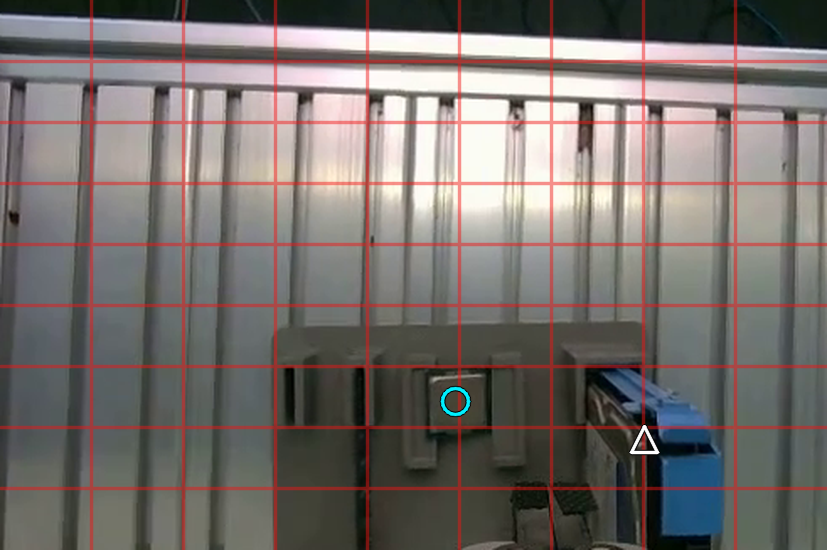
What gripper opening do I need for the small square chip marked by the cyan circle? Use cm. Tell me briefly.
Maybe 3.2 cm.

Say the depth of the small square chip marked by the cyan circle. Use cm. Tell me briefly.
About 35.8 cm from the camera.

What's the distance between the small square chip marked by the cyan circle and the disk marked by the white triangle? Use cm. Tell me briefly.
15.3 cm or so.

